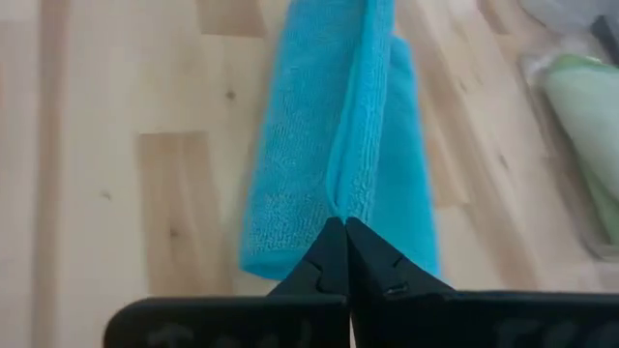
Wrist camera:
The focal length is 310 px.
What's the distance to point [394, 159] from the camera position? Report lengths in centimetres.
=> 21.9 cm
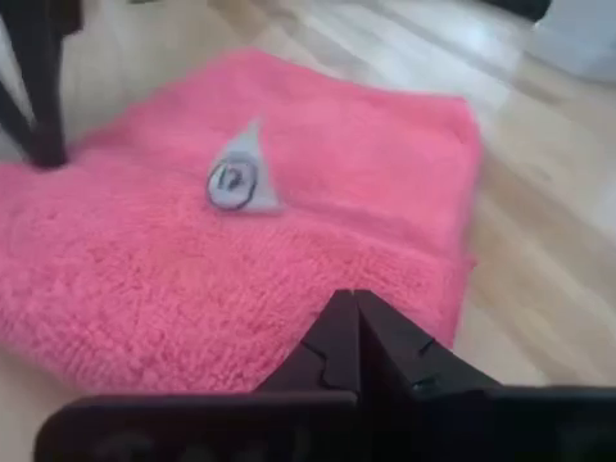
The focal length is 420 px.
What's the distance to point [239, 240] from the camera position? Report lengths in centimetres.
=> 13.0 cm
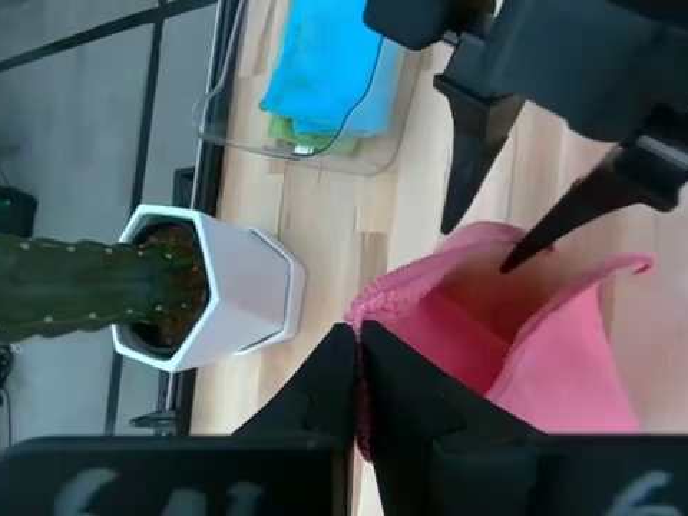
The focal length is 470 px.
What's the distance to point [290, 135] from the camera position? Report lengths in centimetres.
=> 46.7 cm
